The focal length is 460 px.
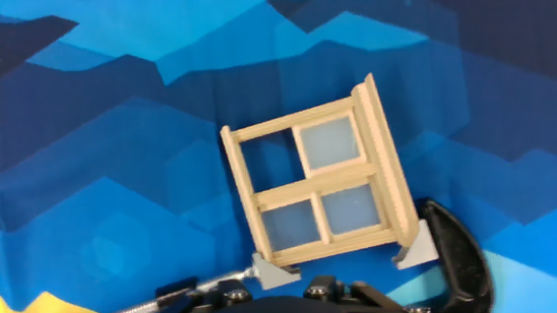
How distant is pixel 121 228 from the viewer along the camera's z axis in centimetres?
45.3

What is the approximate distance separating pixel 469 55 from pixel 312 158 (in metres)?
0.170

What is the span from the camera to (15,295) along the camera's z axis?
0.466 m

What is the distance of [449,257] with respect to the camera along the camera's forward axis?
417mm

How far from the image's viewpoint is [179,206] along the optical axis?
0.447 m

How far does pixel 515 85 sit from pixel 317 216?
0.708 feet

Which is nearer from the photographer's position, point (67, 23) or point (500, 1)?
point (500, 1)

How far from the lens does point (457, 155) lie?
1.388 feet

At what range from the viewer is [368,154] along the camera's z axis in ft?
1.375

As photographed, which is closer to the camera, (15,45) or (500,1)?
(500,1)

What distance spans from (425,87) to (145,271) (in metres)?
0.321

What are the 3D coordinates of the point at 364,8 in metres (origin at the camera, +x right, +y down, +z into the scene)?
(0.079, -0.136, 0.426)

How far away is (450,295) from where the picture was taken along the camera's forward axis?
0.421 m

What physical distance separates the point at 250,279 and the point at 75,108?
23.9 centimetres

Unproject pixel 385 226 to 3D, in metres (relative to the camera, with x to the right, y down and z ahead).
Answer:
(0.100, 0.065, 0.428)

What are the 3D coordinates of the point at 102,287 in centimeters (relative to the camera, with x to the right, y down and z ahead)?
(-17.5, 13.0, 45.7)

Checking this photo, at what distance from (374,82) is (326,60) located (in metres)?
0.049

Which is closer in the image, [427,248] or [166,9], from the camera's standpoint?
[427,248]

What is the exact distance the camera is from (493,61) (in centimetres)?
41.8

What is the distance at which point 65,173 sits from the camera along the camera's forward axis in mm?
456

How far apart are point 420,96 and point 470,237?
0.443 ft
